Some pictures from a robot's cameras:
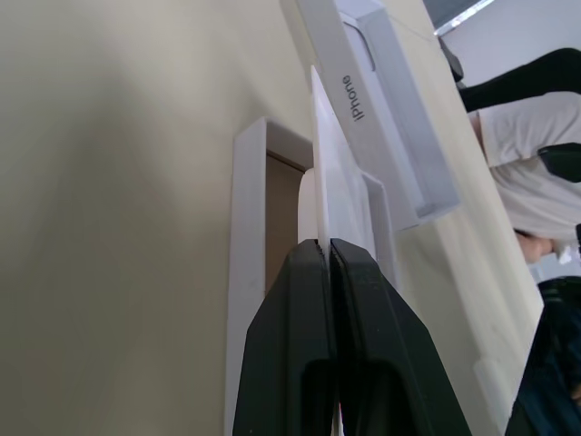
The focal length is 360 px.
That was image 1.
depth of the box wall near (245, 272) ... 12.5 centimeters
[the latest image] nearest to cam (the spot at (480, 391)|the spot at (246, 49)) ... the spot at (246, 49)
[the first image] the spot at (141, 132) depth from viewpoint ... 12.2 centimeters
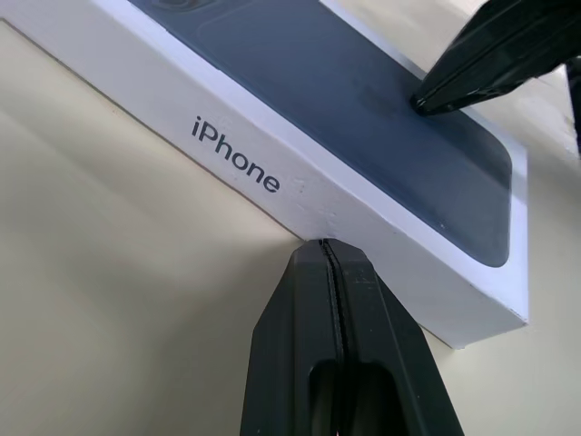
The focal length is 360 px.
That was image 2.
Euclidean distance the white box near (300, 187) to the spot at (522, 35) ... 8.6 centimeters
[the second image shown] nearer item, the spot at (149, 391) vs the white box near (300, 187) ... the spot at (149, 391)
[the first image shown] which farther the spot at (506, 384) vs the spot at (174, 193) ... the spot at (506, 384)
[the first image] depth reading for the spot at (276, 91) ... 18.8 centimeters
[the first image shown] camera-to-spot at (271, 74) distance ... 19.0 centimeters
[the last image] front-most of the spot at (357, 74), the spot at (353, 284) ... the spot at (353, 284)
